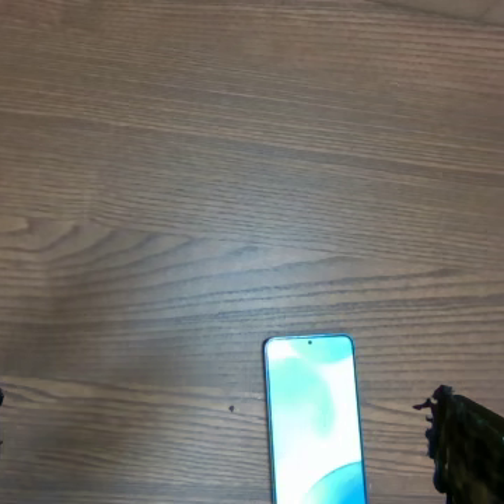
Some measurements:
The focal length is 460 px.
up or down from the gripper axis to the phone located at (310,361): down
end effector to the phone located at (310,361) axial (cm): 22.2
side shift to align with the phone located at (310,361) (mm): 74 right
